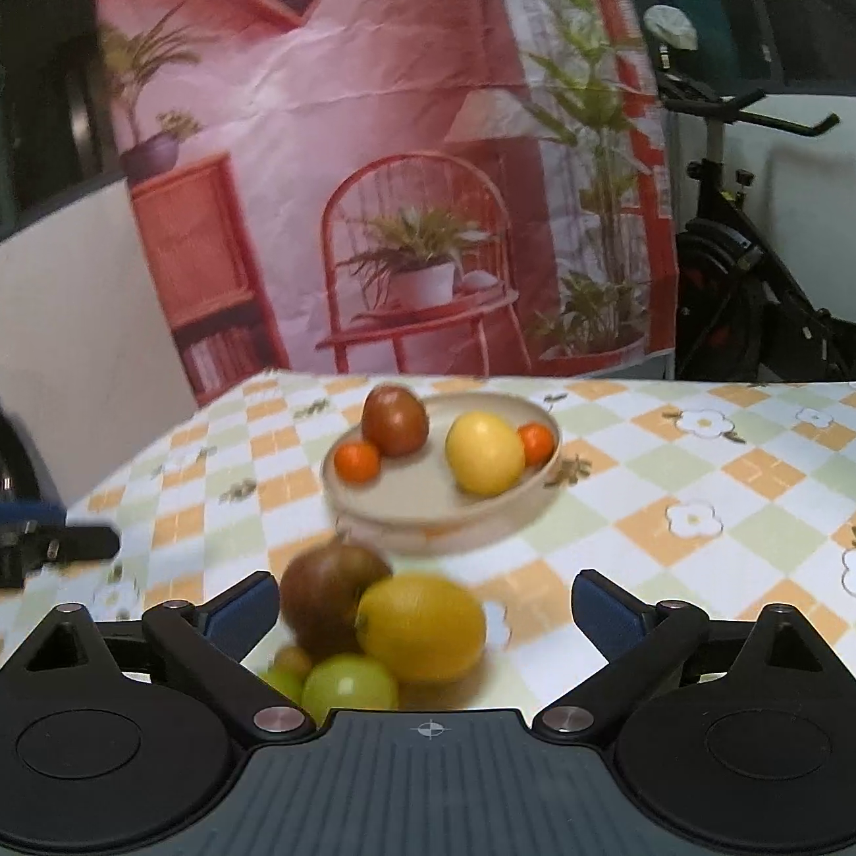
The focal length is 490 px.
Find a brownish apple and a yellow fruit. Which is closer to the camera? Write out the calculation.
Brownish apple: pixel (329, 592), depth: about 23.9 cm
Yellow fruit: pixel (420, 625), depth: about 20.9 cm
Compare the depths: 20.9 < 23.9
Closer: yellow fruit
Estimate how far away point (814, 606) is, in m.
0.205
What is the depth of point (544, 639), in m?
0.246
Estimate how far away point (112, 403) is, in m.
1.146
